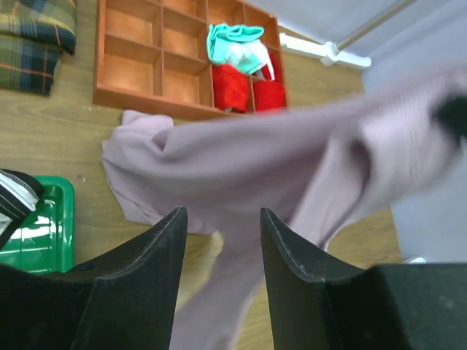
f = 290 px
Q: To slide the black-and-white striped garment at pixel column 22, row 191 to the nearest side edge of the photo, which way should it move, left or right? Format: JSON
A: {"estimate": "left"}
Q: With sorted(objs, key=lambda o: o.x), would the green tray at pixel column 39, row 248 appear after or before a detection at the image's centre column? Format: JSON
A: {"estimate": "before"}
